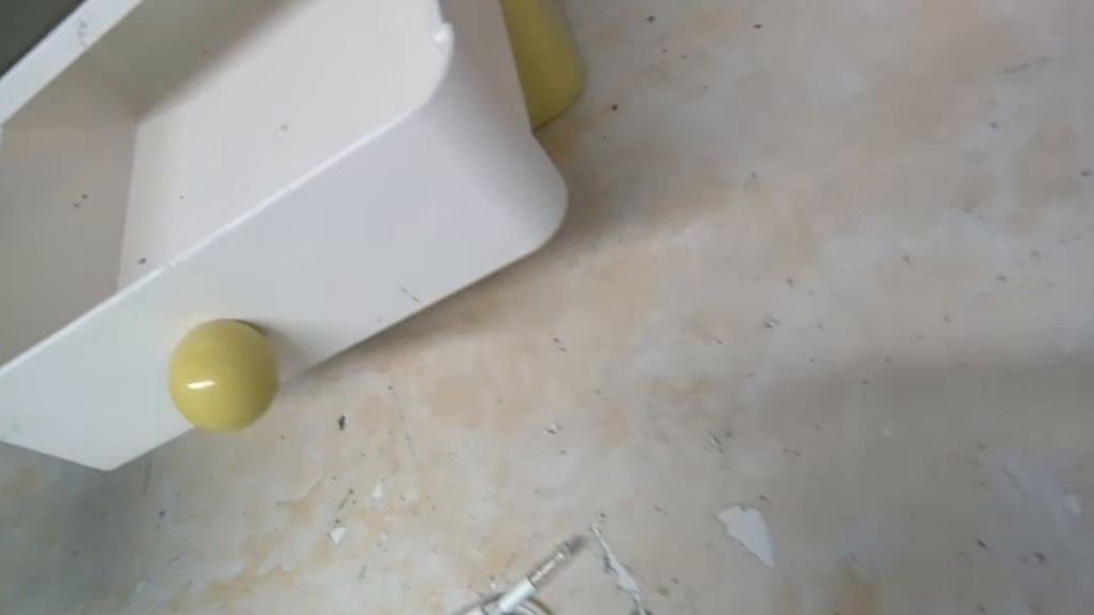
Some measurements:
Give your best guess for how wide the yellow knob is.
Roughly 2.7 cm
